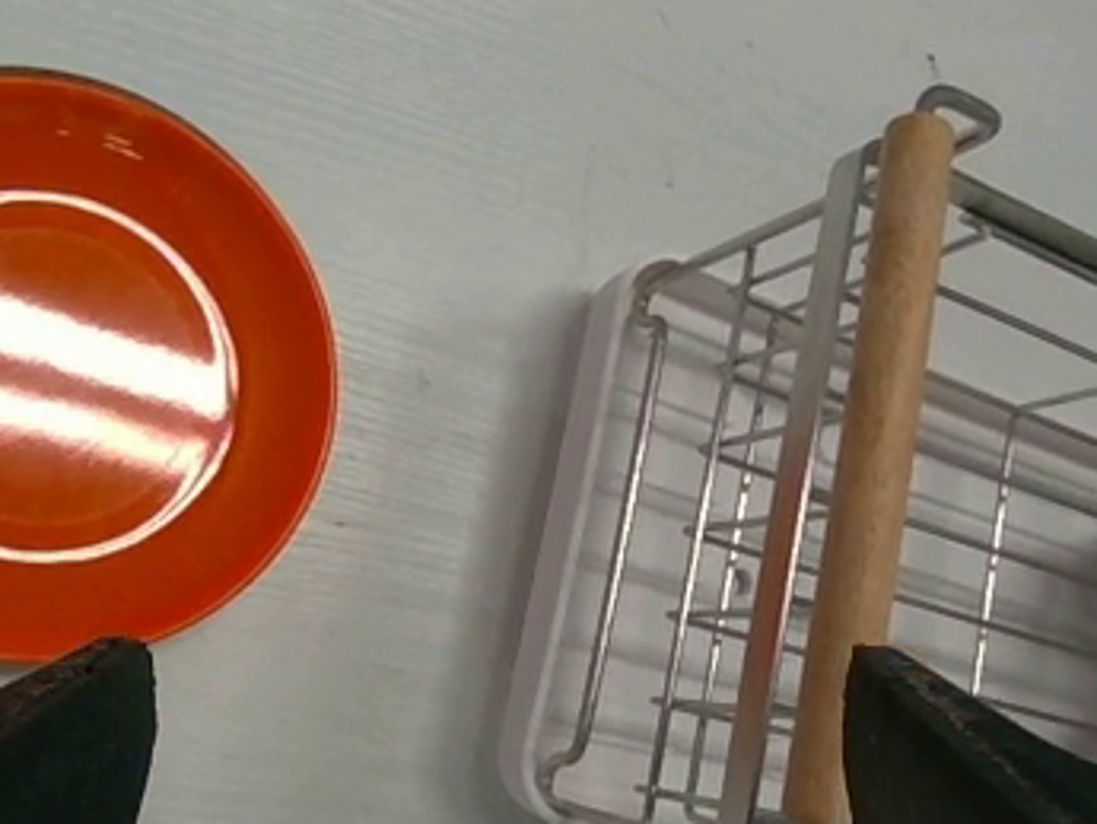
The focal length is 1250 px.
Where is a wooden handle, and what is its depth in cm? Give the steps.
Position in the image: (901, 265)
Edge pixels: (836, 466), (912, 477)
Span in the image = √((912 − 836)² + (477 − 466)²) = 77 px
Physical span ≈ 1.5 cm
Distance = focal length × physical span / span in the image = 1250 × 1.5 / 77 = 24.4 cm
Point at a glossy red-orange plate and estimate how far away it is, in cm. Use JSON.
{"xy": [27, 342], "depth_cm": 33.6}
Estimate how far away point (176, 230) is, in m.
0.350
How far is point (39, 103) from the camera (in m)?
0.324
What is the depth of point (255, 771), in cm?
36.2
